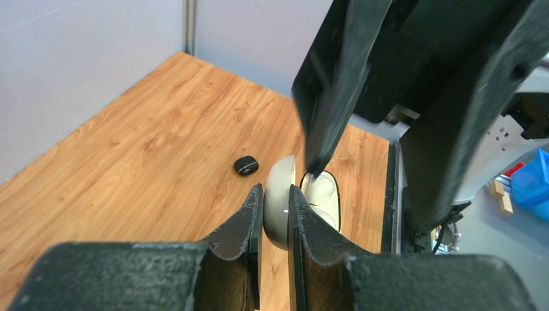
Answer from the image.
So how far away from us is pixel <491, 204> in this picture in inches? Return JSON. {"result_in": 31.1}
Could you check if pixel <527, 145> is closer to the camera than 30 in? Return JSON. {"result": true}
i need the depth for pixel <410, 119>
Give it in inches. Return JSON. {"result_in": 6.8}
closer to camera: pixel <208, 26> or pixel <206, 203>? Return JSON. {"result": "pixel <206, 203>"}
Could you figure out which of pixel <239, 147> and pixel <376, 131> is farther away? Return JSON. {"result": "pixel <376, 131>"}
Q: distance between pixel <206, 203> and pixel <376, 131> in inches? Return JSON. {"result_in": 23.1}
